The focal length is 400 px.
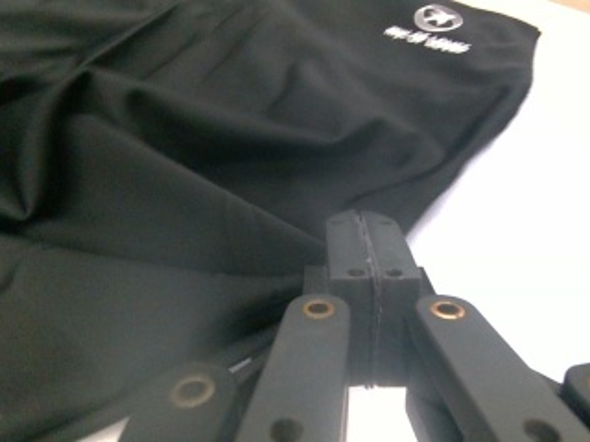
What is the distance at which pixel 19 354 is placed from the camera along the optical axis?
11.3cm

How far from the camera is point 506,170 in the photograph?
0.185 meters

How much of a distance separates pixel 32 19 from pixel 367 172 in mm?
206

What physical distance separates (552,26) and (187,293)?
0.986ft

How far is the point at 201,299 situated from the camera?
0.131 meters

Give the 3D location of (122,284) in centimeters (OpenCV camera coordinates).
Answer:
(-5.7, 2.1, 13.7)

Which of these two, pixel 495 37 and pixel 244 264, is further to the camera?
pixel 495 37

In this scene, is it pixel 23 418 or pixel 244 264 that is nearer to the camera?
pixel 23 418

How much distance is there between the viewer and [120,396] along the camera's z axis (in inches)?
4.13

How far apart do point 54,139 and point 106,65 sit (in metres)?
0.052

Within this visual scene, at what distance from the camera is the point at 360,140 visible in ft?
0.593

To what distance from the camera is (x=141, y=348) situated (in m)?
0.114

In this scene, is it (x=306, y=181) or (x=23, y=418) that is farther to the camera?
(x=306, y=181)

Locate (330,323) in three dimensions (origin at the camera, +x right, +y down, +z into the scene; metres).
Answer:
(0.006, 0.017, 0.067)

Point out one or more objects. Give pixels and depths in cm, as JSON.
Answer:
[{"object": "garment", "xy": [163, 139], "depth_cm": 18.3}]

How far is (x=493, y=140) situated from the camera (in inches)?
7.74

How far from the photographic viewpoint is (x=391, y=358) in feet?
0.263

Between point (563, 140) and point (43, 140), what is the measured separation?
0.807 feet
